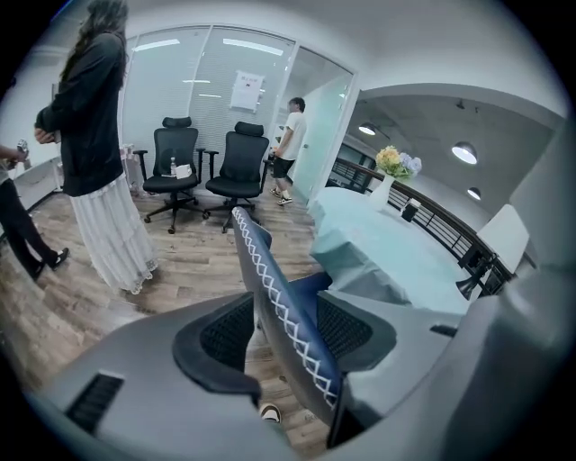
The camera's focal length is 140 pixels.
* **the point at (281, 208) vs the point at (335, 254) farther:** The point at (281, 208)
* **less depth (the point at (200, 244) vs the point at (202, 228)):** The point at (200, 244)
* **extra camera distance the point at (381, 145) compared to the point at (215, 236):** 275 cm
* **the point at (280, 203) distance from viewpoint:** 224 cm
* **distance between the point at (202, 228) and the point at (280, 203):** 129 cm
